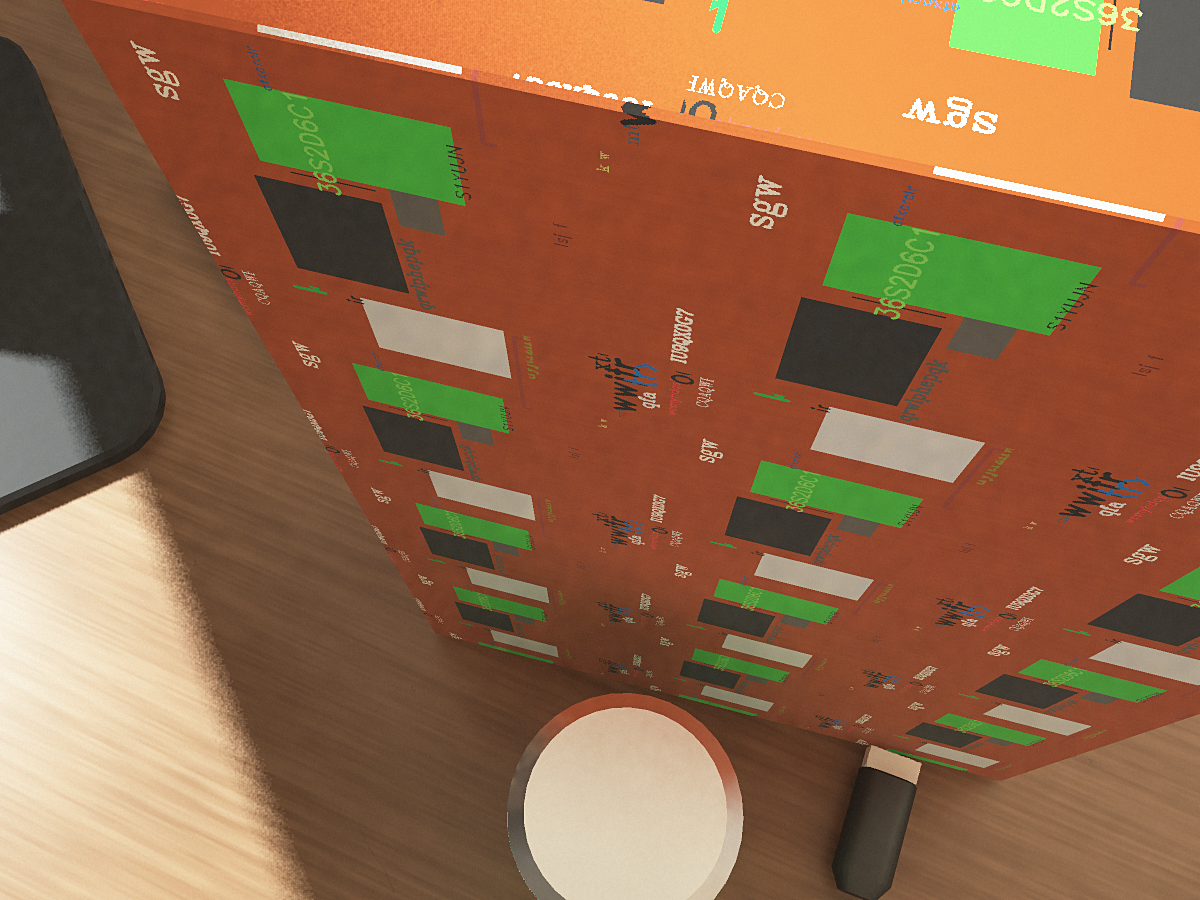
How far is it from the spot at (386,470) over to the spot at (538,394)?
1: 207 mm 2: 120 mm 3: 357 mm 4: 70 mm
-> 4: 70 mm
Let me know how far beyond the can at (624,804) the plug at (875,824) sits along the viewing direction.
1: 113 mm 2: 65 mm
-> 1: 113 mm
The spot at (538,394) farther than the spot at (846,148) by?
1: 74 mm 2: 155 mm
-> 1: 74 mm
Work out whether the spot at (1158,155) or the spot at (687,692) is the more distant one.
1: the spot at (687,692) 2: the spot at (1158,155)
-> 1: the spot at (687,692)
